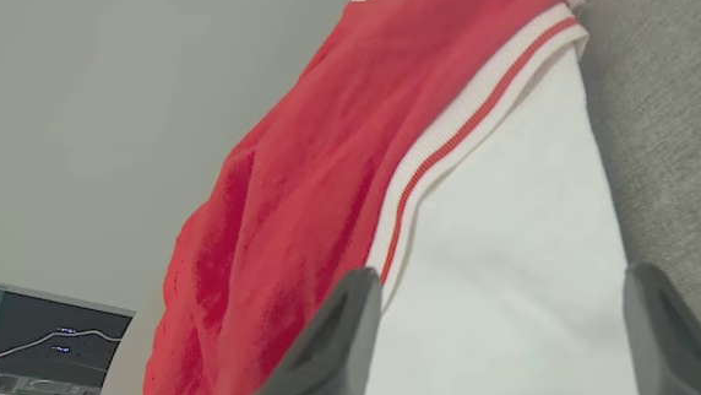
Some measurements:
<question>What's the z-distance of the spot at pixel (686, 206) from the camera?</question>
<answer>Its depth is about 11.5 centimetres.</answer>
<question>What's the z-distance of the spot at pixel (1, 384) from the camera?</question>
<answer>Its depth is about 168.4 centimetres.</answer>
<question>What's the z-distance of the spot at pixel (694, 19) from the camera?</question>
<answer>Its depth is about 13.0 centimetres.</answer>
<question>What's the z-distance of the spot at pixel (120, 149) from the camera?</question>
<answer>Its depth is about 89.5 centimetres.</answer>
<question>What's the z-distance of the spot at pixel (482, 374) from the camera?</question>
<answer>Its depth is about 14.3 centimetres.</answer>
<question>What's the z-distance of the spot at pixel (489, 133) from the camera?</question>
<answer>Its depth is about 15.8 centimetres.</answer>
